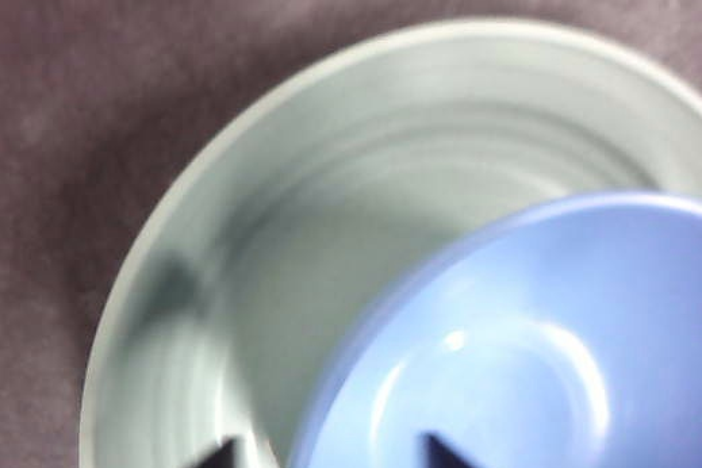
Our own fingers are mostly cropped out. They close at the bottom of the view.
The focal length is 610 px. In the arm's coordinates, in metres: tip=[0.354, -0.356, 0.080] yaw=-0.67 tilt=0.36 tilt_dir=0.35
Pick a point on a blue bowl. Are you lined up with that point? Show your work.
Blue bowl: pixel (574, 344)
Going straight down, the gripper lands at: (305, 403)
Gap right in the picture ≈ 0.074 m
Gap up in the picture ≈ 0.016 m
Picture right, in the arm's axes = (cos(yaw), sin(yaw)) = (cos(-0.67), sin(-0.67)) = (0.784, -0.621)
Picture up, in the arm's axes = (-sin(yaw), cos(yaw)) = (0.621, 0.784)
Move = gap right × picture right + gap up × picture up = 0.074 × (0.784, -0.621) + 0.016 × (0.621, 0.784) = (0.068, -0.033) m
New position = tip + move = (0.354, -0.356) + (0.068, -0.033) = (0.422, -0.389) m
Distance to move = √(0.068² + (-0.033)²) = 0.076 m
Lined up (within 0.02 m)? 0.076 ≥ 0.02, so no
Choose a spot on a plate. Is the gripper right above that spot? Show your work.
Plate: pixel (429, 130)
Going straight down, the gripper lands at: (305, 403)
Gap right in the picture ≈ 0.033 m
Gap up in the picture ≈ 0.074 m
Picture right, in the arm's axes = (cos(yaw), sin(yaw)) = (cos(-0.67), sin(-0.67)) = (0.784, -0.621)
Picture up, in the arm's axes = (-sin(yaw), cos(yaw)) = (0.621, 0.784)
Move = gap right × picture right + gap up × picture up = 0.033 × (0.784, -0.621) + 0.074 × (0.621, 0.784) = (0.072, 0.038) m
New position = tip + move = (0.354, -0.356) + (0.072, 0.038) = (0.426, -0.318) m
Distance to move = √(0.072² + 0.038²) = 0.081 m
Lined up (within 0.02 m)? 0.081 ≥ 0.02, so no
